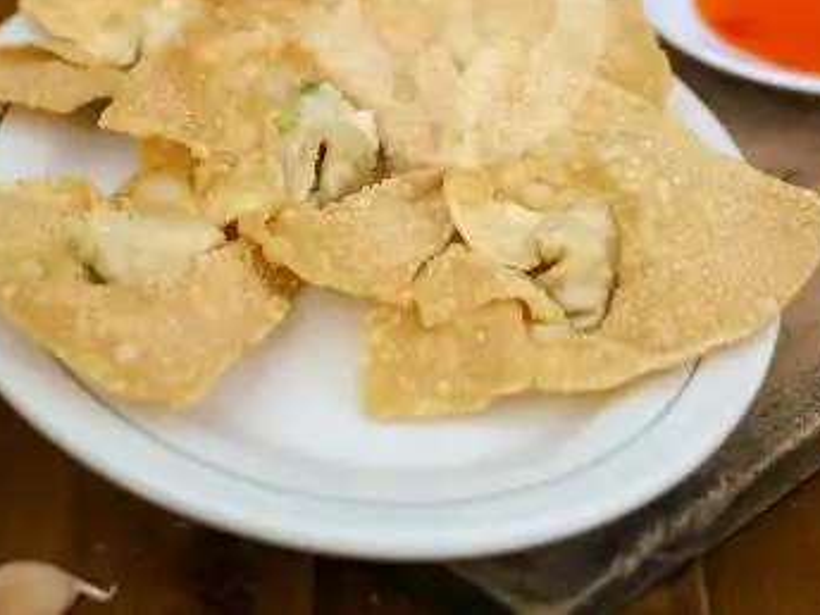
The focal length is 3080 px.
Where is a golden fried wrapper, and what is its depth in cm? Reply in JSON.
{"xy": [663, 258], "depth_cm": 73.9}
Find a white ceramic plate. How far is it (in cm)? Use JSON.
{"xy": [308, 382], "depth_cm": 72.8}
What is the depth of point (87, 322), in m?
0.705
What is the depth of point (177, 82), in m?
0.784
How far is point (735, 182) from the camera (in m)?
0.759
